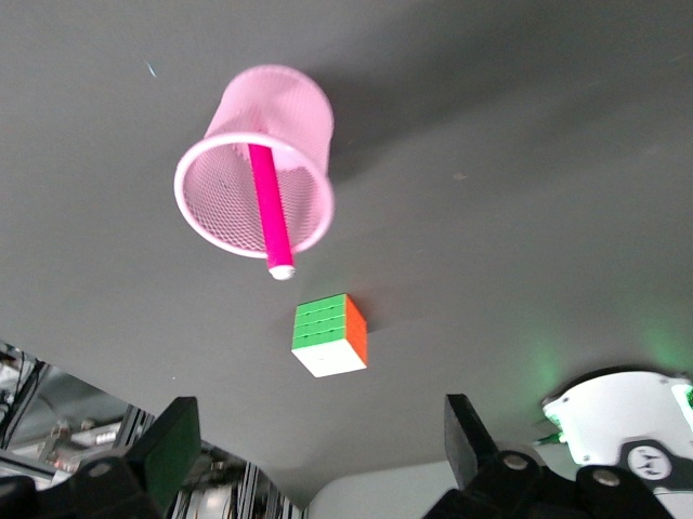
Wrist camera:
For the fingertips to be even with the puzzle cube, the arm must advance 10.0 inches.
